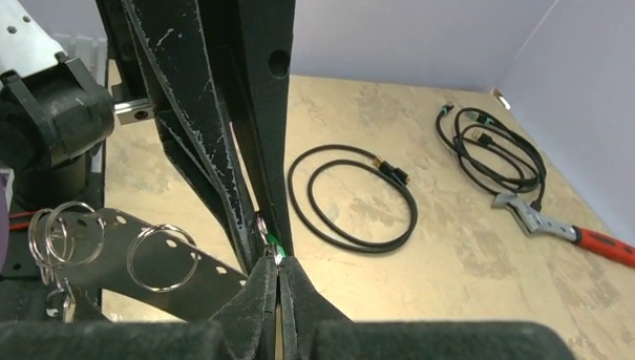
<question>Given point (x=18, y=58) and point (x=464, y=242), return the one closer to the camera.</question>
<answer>Point (x=18, y=58) is closest.</answer>
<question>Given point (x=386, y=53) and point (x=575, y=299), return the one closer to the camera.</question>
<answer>Point (x=575, y=299) is closest.</answer>
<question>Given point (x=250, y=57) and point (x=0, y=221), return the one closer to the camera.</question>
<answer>Point (x=250, y=57) is closest.</answer>
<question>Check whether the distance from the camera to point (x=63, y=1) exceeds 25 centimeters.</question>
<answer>yes</answer>
